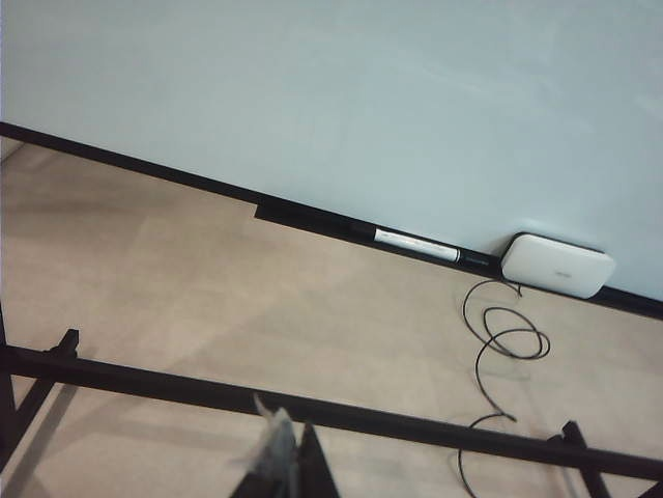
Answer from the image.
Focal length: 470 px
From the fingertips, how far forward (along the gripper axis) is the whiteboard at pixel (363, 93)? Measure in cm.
approx. 42.0 cm

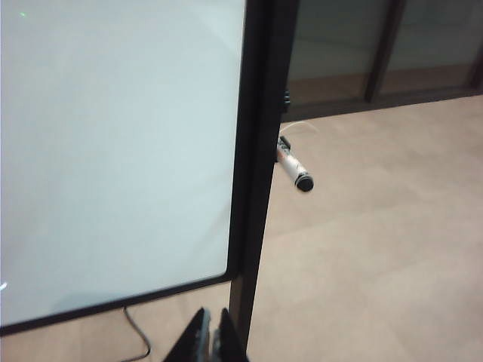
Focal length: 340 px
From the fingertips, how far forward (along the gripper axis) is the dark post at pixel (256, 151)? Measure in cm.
approx. 22.1 cm

